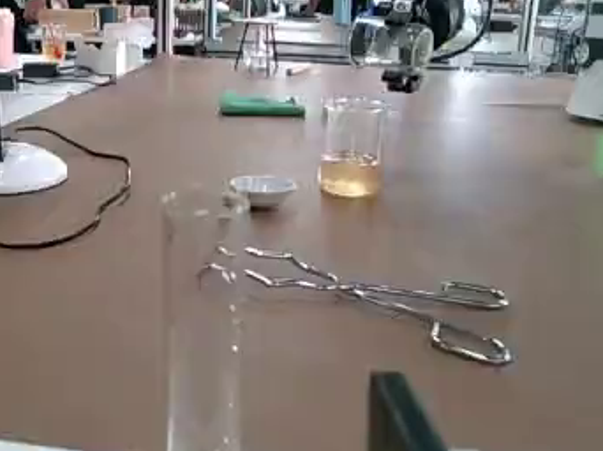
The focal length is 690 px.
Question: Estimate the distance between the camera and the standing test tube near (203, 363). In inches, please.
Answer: approx. 6.0 inches

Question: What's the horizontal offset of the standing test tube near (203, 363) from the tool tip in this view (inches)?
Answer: 0.3 inches right

